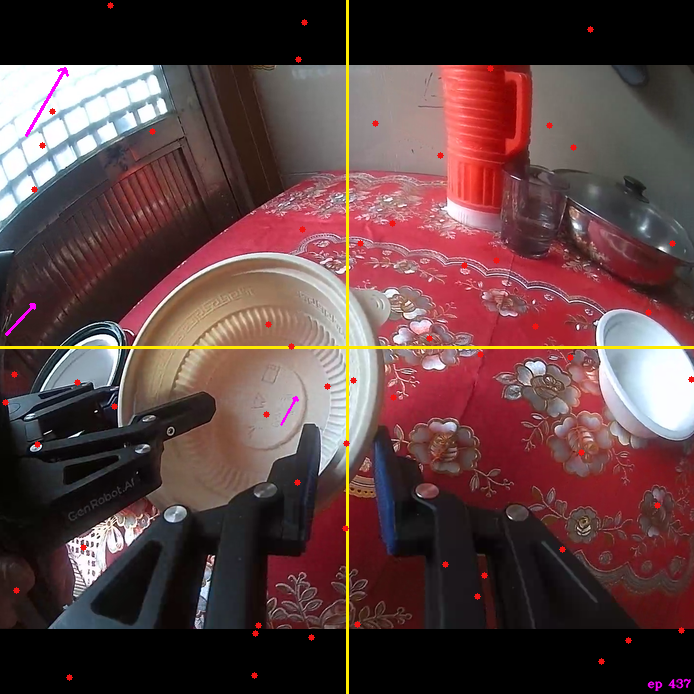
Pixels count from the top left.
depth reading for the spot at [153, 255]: 59.3 centimeters
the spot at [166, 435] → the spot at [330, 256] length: 30.6 centimeters
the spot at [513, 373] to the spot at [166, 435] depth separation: 9.9 centimeters
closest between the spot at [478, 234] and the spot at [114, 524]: the spot at [114, 524]
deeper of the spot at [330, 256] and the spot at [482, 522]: the spot at [330, 256]
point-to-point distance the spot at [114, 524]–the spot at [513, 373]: 38.1 centimeters
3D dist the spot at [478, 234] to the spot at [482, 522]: 39.0 centimeters
